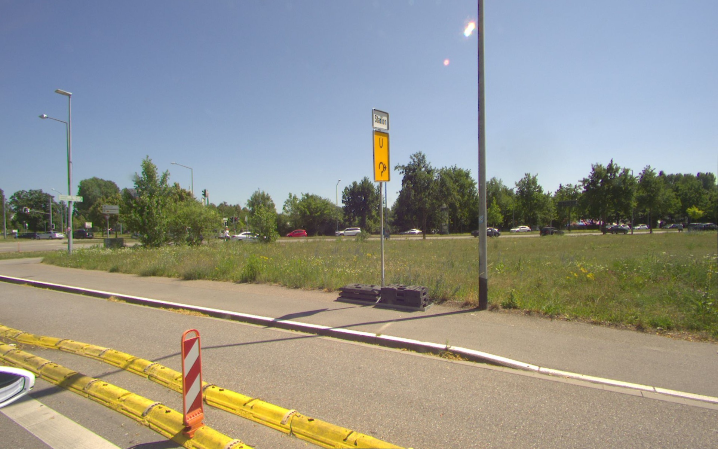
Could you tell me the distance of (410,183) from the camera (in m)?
47.7

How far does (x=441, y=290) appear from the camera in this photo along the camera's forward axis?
7.05 meters

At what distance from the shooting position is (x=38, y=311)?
23.7ft

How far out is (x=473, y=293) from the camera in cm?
679

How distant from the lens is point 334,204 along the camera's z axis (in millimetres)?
76228

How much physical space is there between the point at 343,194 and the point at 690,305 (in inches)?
2569

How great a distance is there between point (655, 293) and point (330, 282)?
6490 mm

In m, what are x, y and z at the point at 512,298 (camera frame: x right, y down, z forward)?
(2.70, 1.13, 6.49)

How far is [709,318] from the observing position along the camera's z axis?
5.31 meters

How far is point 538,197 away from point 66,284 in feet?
273

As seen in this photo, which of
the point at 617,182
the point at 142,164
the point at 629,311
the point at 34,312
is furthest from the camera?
the point at 617,182

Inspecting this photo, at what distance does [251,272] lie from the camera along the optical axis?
9971mm

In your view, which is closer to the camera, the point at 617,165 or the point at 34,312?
the point at 34,312

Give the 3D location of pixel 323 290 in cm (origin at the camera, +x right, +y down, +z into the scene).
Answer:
(-84, 131, 846)

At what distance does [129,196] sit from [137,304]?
19506 mm

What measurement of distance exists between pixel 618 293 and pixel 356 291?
4878mm

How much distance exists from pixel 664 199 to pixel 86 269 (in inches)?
2732

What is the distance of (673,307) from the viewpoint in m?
6.15

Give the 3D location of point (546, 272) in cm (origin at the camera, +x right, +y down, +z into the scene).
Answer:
(569, 120, 1119)

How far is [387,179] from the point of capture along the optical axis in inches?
283

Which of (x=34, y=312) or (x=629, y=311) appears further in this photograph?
(x=34, y=312)

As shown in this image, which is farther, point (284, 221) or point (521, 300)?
point (284, 221)

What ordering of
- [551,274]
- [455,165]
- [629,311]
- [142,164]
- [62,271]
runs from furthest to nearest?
[455,165] > [142,164] > [62,271] > [551,274] > [629,311]
